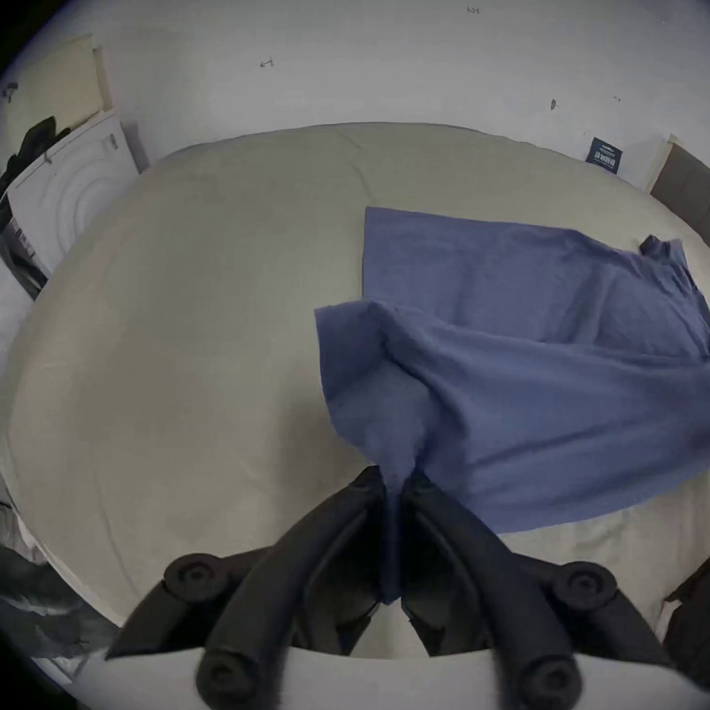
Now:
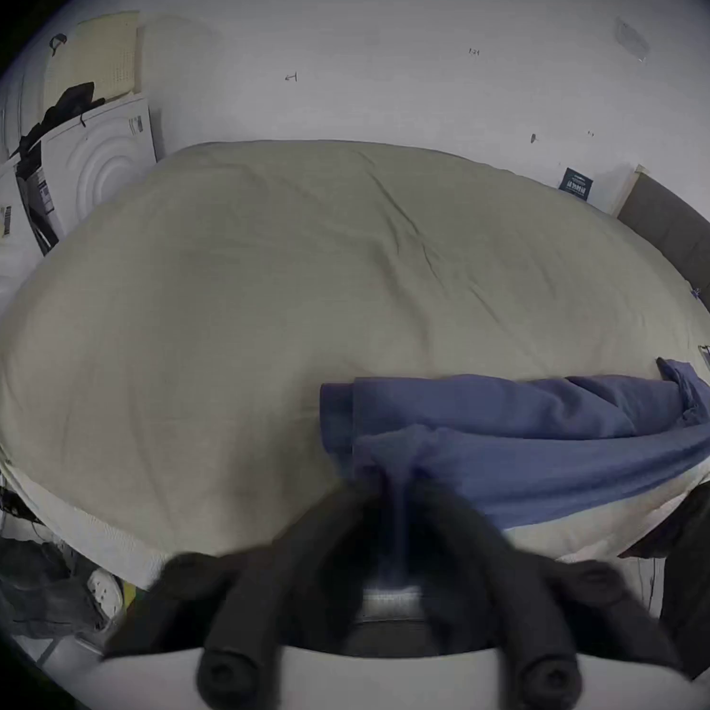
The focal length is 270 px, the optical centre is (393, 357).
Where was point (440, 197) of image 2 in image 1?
[444, 191]
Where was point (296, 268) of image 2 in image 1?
[242, 346]
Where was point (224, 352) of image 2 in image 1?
[175, 474]
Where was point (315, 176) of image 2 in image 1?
[288, 181]
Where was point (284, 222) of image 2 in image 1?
[237, 263]
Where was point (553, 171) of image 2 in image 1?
[578, 141]
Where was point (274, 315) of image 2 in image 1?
[218, 426]
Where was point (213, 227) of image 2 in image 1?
[166, 277]
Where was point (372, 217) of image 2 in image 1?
[348, 239]
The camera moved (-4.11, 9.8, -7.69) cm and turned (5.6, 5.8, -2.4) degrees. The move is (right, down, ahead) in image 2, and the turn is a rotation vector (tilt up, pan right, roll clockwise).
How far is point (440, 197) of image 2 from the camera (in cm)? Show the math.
Match in image 1: (444, 191)
Lens distortion: too large to triangulate
Depth by eye ≈ 45.0 cm
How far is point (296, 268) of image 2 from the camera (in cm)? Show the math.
Match in image 1: (242, 346)
Lens distortion: too large to triangulate
Depth by eye ≈ 26.3 cm
